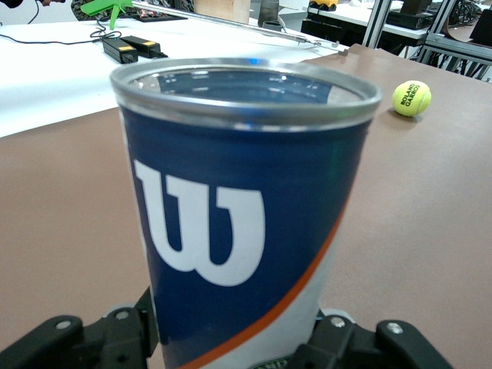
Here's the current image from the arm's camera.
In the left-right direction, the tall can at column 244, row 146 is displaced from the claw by 10 mm right.
